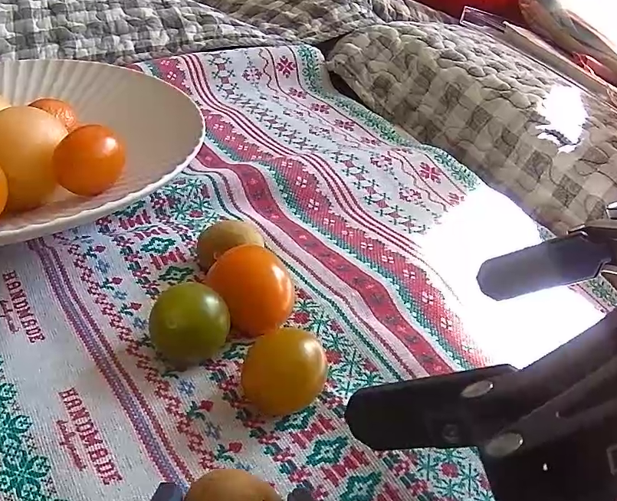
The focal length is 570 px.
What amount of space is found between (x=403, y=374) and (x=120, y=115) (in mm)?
211

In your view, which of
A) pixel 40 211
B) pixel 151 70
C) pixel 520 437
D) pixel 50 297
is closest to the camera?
pixel 520 437

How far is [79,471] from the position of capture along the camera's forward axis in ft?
0.517

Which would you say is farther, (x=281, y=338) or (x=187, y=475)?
(x=281, y=338)

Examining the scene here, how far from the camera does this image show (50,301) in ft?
0.710

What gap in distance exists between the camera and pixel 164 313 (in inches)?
7.63

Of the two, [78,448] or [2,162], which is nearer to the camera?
[78,448]

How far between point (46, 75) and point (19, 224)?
157mm

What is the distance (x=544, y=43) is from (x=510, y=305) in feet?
1.398

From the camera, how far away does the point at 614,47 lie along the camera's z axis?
54.8 cm

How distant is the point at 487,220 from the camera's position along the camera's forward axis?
0.341 m

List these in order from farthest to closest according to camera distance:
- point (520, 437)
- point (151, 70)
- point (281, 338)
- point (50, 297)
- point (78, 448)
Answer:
1. point (151, 70)
2. point (50, 297)
3. point (281, 338)
4. point (78, 448)
5. point (520, 437)

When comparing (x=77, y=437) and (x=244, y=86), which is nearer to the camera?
(x=77, y=437)

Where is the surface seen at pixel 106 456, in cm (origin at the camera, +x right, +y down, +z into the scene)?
(-6.4, 6.4, 16.5)

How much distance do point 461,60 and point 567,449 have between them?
0.421 m

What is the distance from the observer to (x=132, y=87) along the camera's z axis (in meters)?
0.322

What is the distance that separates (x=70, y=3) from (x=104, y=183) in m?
0.278

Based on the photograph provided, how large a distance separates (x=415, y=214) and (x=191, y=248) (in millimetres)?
137

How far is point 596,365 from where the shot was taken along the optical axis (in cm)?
10.9

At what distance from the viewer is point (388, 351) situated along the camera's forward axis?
0.747ft

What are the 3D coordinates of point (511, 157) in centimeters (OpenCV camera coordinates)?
(14.7, -7.2, 39.6)

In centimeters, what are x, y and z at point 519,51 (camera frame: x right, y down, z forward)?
(21.1, -20.5, 52.0)

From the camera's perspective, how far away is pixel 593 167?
0.360 meters
